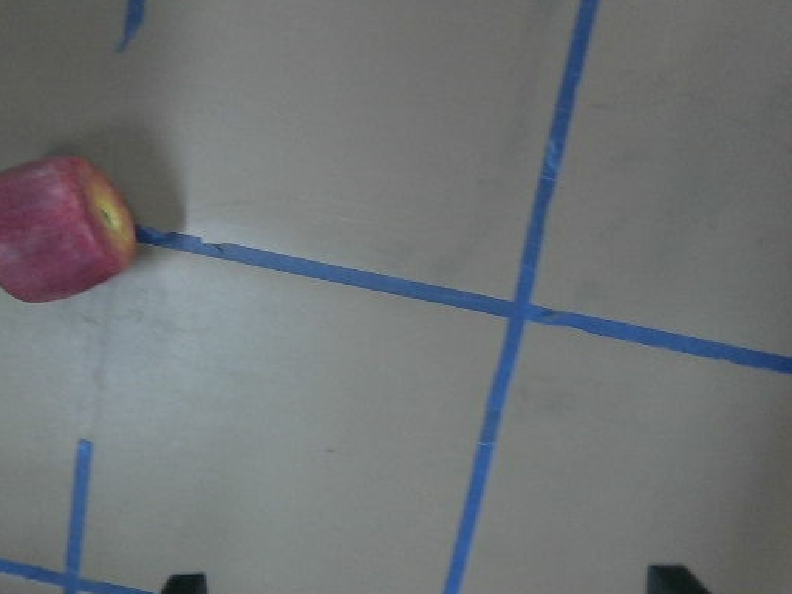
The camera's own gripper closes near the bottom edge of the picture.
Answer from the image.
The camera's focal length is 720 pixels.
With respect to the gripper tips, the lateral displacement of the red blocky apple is 174 millimetres left.
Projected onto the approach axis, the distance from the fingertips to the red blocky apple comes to 213 millimetres.
